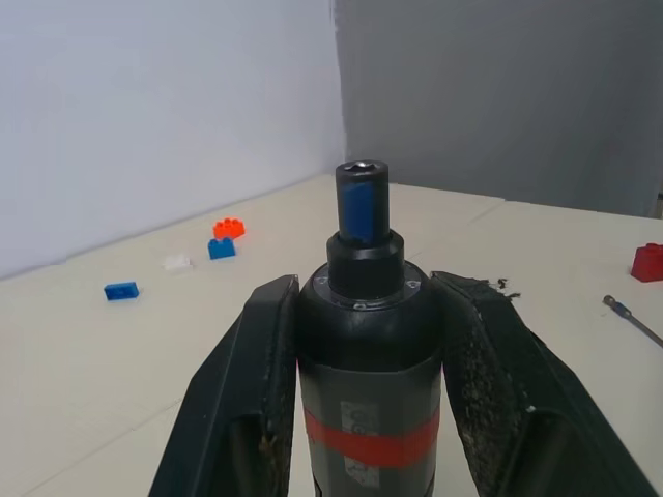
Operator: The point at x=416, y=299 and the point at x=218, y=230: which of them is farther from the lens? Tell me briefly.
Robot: That would be the point at x=218, y=230.
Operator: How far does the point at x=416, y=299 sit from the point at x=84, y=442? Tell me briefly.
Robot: It comes to 28.8 centimeters.
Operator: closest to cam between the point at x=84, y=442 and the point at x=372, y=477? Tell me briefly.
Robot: The point at x=372, y=477 is in front.
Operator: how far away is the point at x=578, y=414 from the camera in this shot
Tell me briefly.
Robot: 6.0 centimeters, roughly.
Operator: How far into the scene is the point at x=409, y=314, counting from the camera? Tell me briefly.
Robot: 8.0 centimeters or so.
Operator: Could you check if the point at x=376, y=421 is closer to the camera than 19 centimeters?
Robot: yes
